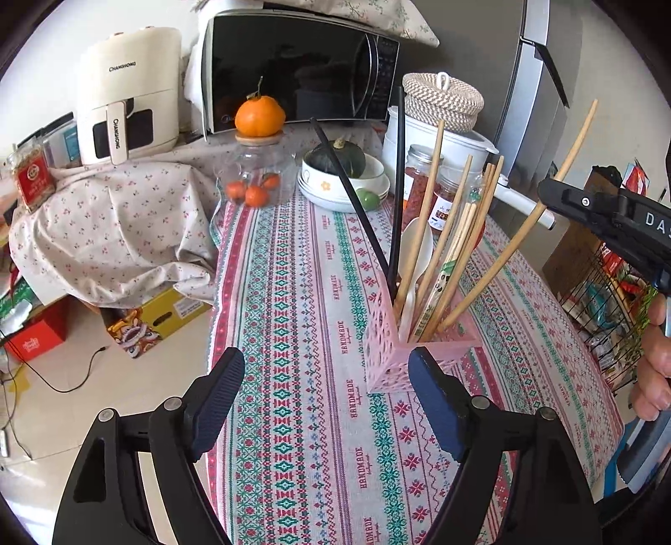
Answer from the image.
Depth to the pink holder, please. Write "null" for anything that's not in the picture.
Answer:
17.2 cm
